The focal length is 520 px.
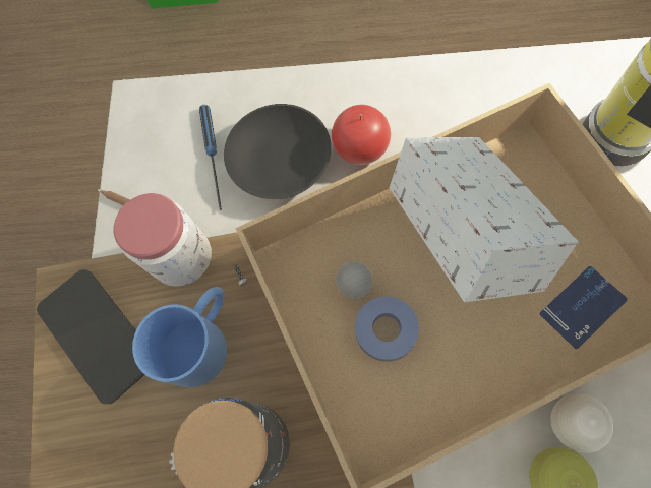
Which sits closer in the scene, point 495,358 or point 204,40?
point 495,358

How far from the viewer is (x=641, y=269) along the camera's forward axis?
591 millimetres

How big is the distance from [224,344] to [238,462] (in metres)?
0.177

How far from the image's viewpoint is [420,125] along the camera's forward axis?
27.07 inches

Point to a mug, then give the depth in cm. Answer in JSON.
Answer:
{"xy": [181, 343], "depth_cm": 60.6}

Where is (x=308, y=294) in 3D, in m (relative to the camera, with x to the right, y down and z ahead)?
(-0.020, 0.060, 0.615)

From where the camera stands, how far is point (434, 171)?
1.647 feet

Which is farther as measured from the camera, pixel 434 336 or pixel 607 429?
pixel 434 336

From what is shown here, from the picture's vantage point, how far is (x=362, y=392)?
57.3cm

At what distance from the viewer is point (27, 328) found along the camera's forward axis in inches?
50.45

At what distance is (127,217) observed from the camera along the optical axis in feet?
1.789

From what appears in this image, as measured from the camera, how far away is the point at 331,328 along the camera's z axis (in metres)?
0.600

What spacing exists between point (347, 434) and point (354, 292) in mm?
153

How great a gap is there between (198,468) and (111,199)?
383mm

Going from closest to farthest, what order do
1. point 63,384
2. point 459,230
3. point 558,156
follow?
point 459,230 < point 63,384 < point 558,156

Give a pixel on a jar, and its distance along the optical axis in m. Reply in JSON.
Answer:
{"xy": [231, 445], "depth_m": 0.443}

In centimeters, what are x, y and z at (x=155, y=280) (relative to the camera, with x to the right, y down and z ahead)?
(-20.9, 4.4, 63.9)

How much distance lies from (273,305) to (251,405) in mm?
108

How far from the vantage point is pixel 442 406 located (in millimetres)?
562

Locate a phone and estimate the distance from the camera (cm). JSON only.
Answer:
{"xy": [93, 334], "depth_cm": 61.3}
